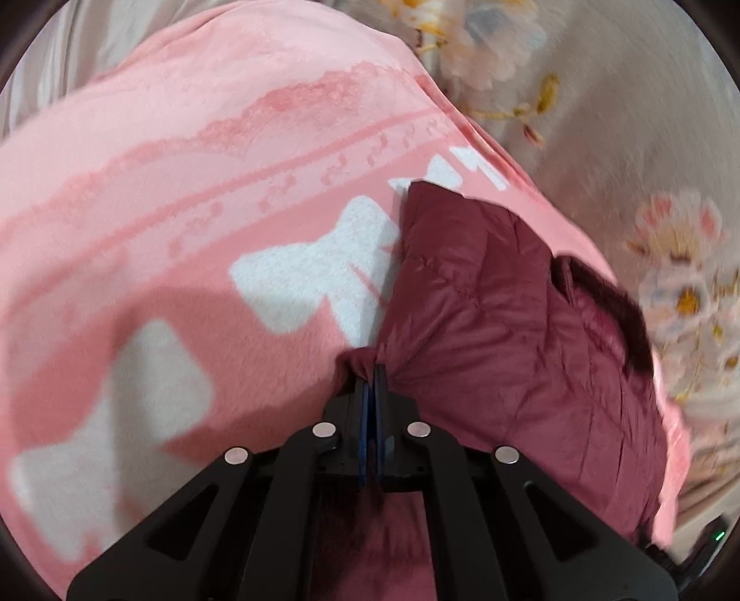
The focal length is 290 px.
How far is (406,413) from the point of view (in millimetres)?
88

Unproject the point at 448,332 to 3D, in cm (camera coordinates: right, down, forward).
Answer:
(3.9, 1.5, 13.4)

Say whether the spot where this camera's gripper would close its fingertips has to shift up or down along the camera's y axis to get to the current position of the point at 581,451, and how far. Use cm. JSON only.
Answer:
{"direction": "down", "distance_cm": 5.3}

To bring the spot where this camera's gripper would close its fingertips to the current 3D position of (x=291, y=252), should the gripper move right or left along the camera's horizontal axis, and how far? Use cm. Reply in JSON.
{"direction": "left", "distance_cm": 4.0}

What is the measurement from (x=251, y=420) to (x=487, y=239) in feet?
0.612

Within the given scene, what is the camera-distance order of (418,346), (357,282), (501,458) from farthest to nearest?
(357,282)
(418,346)
(501,458)

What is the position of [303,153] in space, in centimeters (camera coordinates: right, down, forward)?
(-5.1, -11.3, 19.3)

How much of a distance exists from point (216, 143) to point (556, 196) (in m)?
0.476

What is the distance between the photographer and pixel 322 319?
0.429 ft

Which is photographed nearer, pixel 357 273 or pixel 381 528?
pixel 381 528

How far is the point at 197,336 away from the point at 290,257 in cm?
6.2

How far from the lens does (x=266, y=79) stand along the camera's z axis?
0.618 ft

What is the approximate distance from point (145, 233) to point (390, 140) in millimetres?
228

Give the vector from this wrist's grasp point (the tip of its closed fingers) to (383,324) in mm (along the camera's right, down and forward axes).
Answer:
(7, -23, 4)

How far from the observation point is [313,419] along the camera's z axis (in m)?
0.105

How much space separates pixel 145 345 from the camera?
3.32 inches

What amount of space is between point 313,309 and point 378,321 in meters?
0.035

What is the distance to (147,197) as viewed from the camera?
0.379 ft

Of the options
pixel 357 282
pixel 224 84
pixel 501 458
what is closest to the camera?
pixel 501 458

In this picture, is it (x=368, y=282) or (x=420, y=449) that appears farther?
(x=368, y=282)

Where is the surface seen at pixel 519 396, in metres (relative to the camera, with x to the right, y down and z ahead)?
(0.075, 0.048, 0.122)

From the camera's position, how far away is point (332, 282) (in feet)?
0.472

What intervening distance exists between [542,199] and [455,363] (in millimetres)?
405

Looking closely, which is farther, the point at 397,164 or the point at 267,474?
the point at 397,164

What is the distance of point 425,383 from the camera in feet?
0.389

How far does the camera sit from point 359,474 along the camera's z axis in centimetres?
6.5

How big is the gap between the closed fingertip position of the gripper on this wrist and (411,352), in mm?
23
